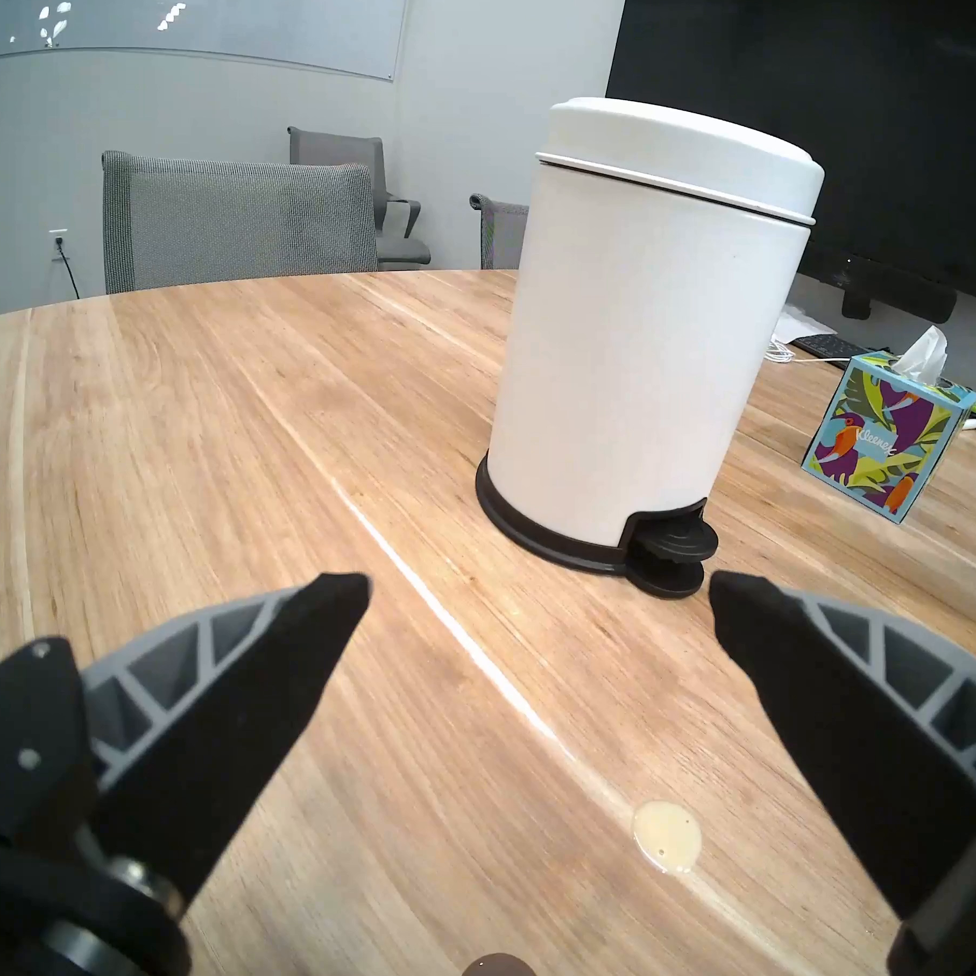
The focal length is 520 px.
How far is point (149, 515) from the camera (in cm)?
30.5
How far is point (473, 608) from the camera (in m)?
0.299
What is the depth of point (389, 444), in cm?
43.3
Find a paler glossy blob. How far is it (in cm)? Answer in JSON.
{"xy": [666, 833], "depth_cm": 20.6}
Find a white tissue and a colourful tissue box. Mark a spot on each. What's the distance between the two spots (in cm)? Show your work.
White tissue: at (926, 355), depth ≈ 45.4 cm
Colourful tissue box: at (884, 427), depth ≈ 47.4 cm
Difference across the image ≈ 7.5 cm
Depth difference = 47.4 − 45.4 = 2.0 cm
Straight-line distance = √(difference across the image² + depth difference²) = √(7.5² + 2.0²) = 7.8 cm
